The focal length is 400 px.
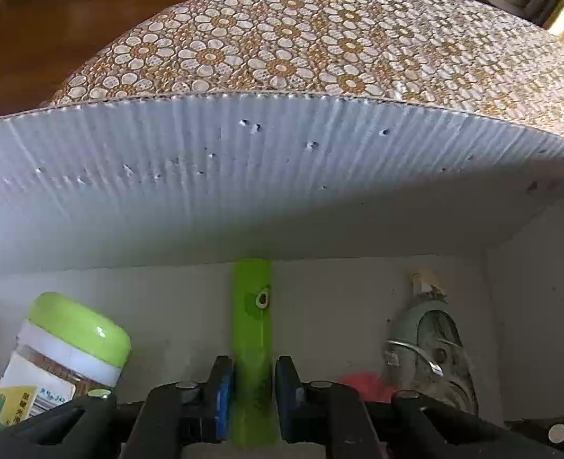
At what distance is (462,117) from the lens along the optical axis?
4.41 inches

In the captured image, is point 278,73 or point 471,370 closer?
point 471,370

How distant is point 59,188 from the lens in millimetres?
119

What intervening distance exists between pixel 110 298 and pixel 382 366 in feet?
0.44

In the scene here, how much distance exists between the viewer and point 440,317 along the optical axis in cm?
18.1

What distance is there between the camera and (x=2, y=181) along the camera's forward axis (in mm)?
108

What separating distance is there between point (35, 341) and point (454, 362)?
0.605 ft

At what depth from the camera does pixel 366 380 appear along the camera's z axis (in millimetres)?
174

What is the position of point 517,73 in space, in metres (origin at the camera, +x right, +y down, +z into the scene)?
(0.238, -0.162, 0.327)

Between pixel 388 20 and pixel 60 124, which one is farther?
pixel 388 20

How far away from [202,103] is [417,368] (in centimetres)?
14.6

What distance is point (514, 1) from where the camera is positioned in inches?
52.95

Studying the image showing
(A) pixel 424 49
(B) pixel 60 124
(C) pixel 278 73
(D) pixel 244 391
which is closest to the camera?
(B) pixel 60 124

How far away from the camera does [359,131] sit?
0.379 ft

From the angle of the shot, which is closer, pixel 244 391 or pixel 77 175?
pixel 77 175

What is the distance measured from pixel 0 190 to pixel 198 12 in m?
0.24

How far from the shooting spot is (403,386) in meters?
0.17

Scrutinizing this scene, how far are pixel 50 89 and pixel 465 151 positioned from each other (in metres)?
1.07

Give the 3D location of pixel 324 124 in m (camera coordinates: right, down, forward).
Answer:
(0.013, -0.031, 0.112)

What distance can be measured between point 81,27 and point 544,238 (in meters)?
1.26

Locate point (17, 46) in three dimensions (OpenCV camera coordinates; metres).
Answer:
(-0.794, -0.595, 0.931)

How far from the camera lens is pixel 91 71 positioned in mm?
241

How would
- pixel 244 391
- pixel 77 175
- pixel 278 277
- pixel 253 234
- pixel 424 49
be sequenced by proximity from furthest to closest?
pixel 424 49, pixel 278 277, pixel 253 234, pixel 244 391, pixel 77 175
